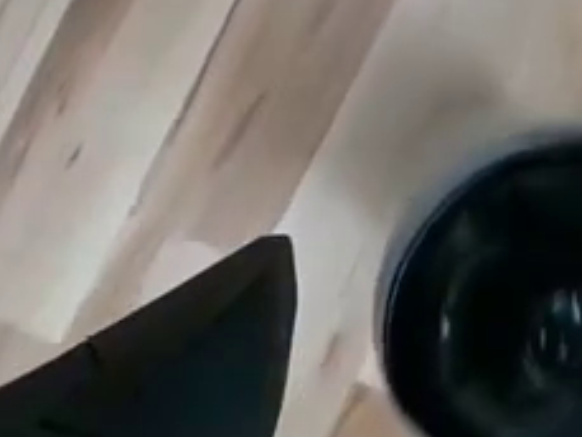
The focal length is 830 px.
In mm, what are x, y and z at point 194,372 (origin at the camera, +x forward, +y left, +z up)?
(79, 8, -14)

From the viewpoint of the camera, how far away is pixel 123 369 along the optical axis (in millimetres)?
76

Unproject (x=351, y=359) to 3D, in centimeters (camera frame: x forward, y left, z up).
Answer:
(27.5, -2.1, -4.5)

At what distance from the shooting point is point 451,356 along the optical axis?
0.358 feet

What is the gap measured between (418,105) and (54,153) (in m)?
0.11

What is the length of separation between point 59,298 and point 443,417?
0.643 ft

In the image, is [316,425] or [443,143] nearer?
[443,143]

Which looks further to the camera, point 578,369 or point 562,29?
point 562,29

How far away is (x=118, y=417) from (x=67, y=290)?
0.732 feet

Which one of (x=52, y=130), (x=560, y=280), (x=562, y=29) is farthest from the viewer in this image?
(x=52, y=130)

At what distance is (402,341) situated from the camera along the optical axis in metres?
0.11

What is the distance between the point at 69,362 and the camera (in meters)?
0.08

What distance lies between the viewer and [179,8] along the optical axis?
265 mm

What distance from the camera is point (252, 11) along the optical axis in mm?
262

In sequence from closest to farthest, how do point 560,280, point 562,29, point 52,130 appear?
point 560,280
point 562,29
point 52,130

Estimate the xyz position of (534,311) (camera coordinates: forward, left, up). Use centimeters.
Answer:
(10.6, -3.2, -1.2)

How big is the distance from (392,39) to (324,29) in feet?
0.07

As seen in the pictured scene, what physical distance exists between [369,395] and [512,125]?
0.10 metres

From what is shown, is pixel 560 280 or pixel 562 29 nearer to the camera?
pixel 560 280

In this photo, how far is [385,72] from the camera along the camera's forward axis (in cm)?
25.9

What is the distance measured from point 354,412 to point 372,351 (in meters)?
0.02

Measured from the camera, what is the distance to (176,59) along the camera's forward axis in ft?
0.88

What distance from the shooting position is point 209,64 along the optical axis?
0.27 m
